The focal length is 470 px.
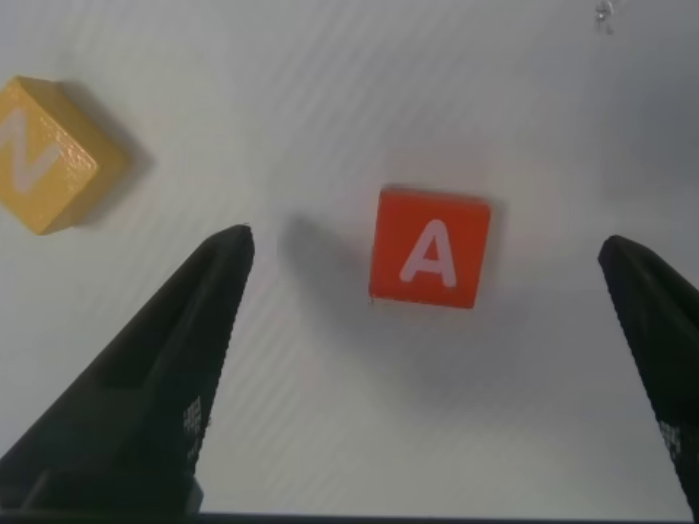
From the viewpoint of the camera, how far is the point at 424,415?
0.16 meters

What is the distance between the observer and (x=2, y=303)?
15.9 centimetres

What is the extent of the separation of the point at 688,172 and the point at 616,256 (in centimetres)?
4.3

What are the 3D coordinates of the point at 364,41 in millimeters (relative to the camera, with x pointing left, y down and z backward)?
(-4, -60, -128)

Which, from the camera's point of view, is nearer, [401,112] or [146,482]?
[146,482]

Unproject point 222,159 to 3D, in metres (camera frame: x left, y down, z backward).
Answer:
(0.036, -0.030, -0.140)

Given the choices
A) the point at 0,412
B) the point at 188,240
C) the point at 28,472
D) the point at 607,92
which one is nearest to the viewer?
the point at 28,472

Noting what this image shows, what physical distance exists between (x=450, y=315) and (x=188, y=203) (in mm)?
86

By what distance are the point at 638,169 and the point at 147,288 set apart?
0.15 m

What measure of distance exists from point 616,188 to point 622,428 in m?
0.08

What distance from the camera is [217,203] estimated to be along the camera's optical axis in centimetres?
14.4

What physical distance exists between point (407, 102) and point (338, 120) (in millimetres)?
20

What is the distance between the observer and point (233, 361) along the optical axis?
0.516ft

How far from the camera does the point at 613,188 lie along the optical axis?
5.18 inches

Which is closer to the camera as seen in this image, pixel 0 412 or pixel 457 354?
pixel 457 354

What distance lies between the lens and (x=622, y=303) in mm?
108

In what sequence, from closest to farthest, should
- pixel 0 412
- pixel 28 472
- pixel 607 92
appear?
pixel 28 472, pixel 607 92, pixel 0 412

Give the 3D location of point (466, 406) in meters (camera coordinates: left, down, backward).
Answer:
(-0.039, 0.048, -0.154)

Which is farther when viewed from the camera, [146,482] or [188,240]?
[188,240]

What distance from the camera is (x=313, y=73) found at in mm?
132

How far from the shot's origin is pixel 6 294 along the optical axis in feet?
0.52

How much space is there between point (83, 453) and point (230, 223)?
0.284 feet

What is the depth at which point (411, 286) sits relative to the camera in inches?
5.11
